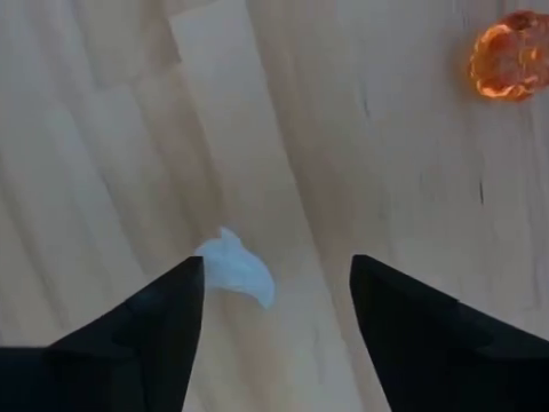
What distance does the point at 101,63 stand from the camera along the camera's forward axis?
0.357 feet

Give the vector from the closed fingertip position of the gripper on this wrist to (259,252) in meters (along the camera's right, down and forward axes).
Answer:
(-0.007, -0.003, 0.017)

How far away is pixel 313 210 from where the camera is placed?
0.124 m

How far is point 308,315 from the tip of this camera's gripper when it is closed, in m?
0.033

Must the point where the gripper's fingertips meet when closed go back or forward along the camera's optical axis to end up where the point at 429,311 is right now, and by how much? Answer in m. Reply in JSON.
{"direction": "back", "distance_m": 0.037}

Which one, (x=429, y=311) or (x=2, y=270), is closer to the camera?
(x=429, y=311)

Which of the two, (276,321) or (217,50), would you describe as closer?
(217,50)

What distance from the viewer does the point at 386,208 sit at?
12.6 cm

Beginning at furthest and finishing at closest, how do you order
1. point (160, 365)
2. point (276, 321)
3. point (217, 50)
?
point (276, 321)
point (217, 50)
point (160, 365)

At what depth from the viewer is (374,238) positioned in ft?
0.421

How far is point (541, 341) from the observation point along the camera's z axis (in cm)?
6.4

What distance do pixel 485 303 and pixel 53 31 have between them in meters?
0.169

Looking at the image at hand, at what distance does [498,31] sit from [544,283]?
0.285 feet

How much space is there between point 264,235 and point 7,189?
87 mm

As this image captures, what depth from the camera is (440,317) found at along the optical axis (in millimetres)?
70

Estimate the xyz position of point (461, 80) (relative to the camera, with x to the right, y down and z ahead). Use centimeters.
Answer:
(5.7, -3.9, 11.8)

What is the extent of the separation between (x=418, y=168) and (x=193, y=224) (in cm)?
7.5

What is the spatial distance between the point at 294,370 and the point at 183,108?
0.101 meters

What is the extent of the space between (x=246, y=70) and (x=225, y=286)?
0.235 ft

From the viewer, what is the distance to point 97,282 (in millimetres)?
125

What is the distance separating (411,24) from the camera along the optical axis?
0.372 ft

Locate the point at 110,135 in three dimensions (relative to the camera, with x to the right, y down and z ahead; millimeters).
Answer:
(-52, -22, 114)

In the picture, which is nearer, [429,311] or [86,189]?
[429,311]

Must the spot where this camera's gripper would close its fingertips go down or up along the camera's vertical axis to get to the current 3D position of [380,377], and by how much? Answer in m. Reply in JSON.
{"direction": "down", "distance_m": 0.022}

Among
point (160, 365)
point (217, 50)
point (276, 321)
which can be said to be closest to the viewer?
point (160, 365)

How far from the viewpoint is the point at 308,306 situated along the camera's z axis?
5.21 inches

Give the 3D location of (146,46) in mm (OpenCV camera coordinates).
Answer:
(-39, -48, 109)
